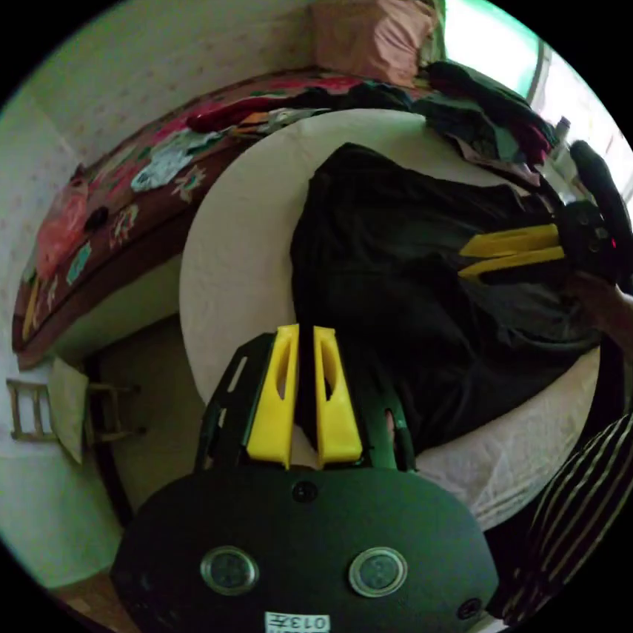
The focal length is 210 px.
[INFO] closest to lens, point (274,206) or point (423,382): Point (423,382)
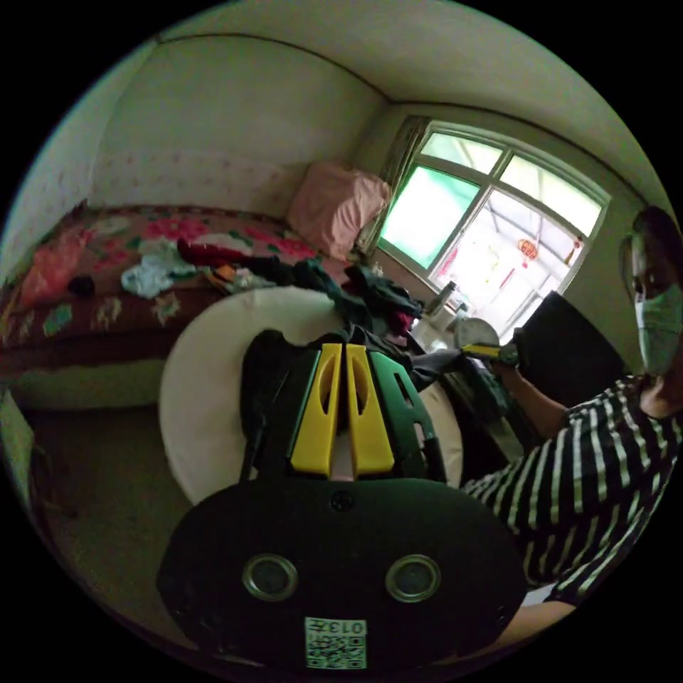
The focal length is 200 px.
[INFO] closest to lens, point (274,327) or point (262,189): Point (274,327)
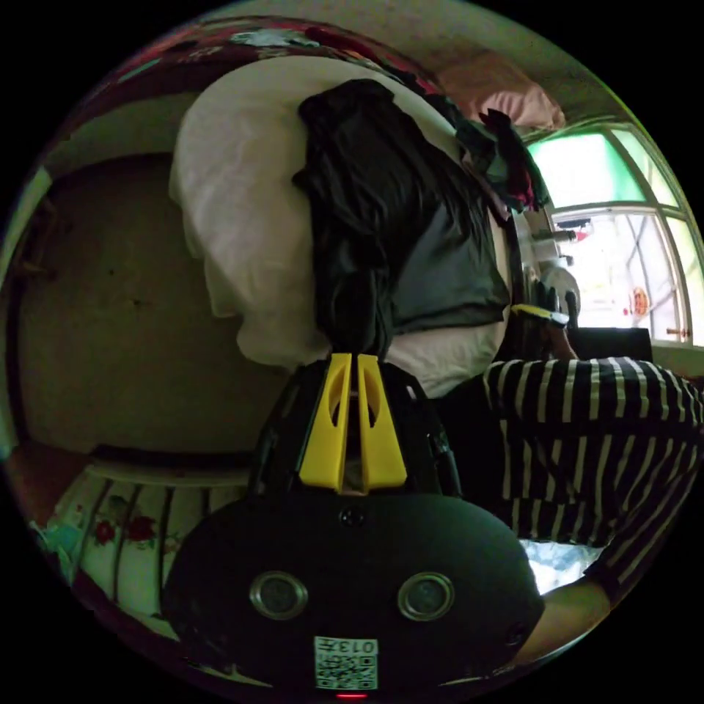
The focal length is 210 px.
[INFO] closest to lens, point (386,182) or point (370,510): Point (370,510)
